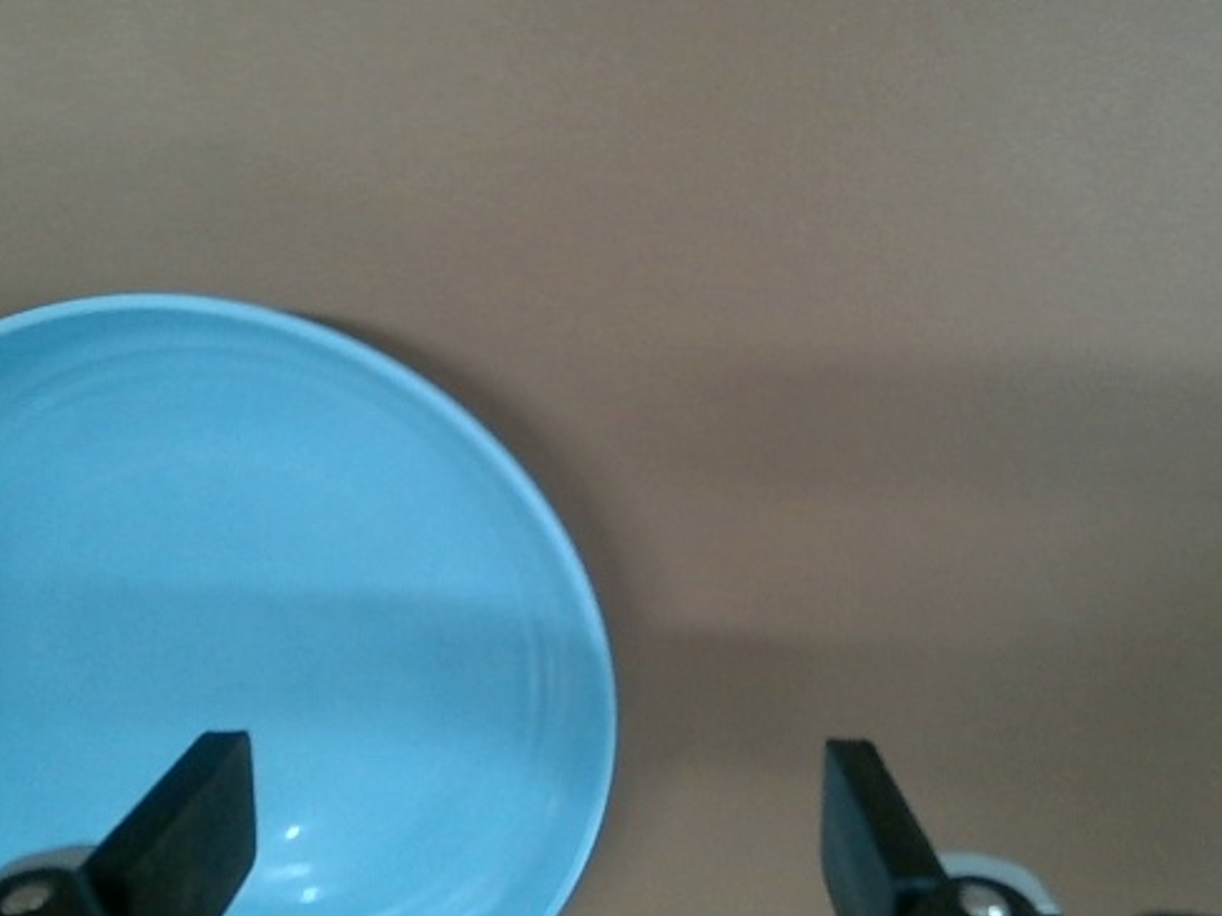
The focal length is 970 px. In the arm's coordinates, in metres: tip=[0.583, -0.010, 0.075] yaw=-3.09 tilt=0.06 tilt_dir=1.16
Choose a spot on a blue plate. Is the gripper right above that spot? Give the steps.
Blue plate: at (121, 528)
Going straight down, the gripper lands at: (569, 615)
Gap right in the image ≈ -0.110 m
Gap up in the image ≈ 0.019 m
Image right, in the arm's axes = (cos(yaw), sin(yaw)) = (cos(-3.09), sin(-3.09)) = (-0.999, -0.052)
Image up, in the arm's axes = (-sin(yaw), cos(yaw)) = (0.052, -0.999)
Move = gap right × image right + gap up × image up = -0.110 × (-0.999, -0.052) + 0.019 × (0.052, -0.999) = (0.111, -0.013) m
Target = tip + move = (0.583, -0.010) + (0.111, -0.013) = (0.694, -0.023) m
Distance to move = √(0.111² + (-0.013)²) = 0.112 m
Lined up (within 0.02 m)? 0.112 ≥ 0.02, so no
